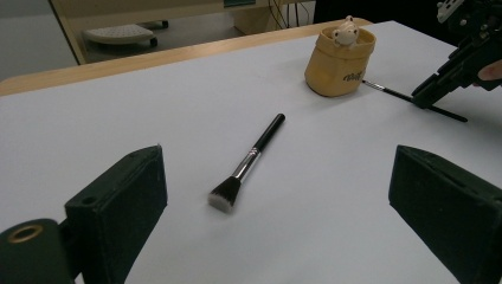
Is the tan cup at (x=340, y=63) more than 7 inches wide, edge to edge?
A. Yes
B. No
B
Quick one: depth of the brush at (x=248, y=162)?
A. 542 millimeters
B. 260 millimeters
B
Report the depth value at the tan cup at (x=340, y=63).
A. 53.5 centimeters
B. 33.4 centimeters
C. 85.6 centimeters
B
